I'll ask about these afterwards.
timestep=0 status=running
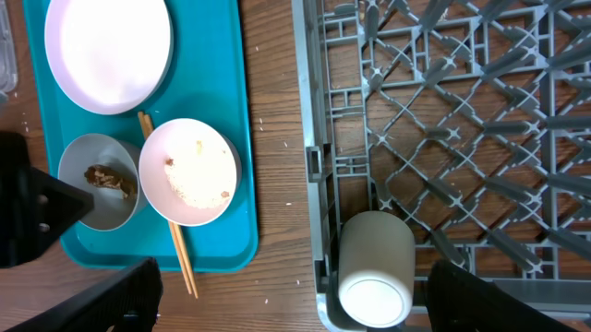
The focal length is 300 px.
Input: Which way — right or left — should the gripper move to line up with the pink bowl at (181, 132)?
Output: Left.
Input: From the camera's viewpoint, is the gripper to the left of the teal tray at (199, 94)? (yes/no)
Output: No.
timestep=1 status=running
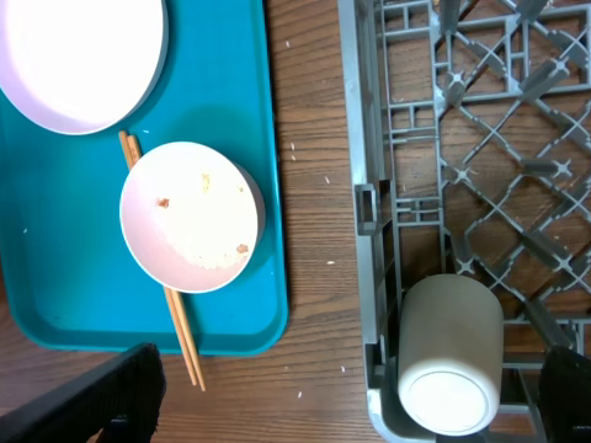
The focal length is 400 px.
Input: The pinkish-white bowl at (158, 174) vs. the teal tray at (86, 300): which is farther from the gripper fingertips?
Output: The teal tray.
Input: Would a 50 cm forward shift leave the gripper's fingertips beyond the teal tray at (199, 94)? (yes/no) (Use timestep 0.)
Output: Yes.
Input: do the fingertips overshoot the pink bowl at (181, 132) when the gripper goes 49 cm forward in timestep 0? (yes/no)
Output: Yes.
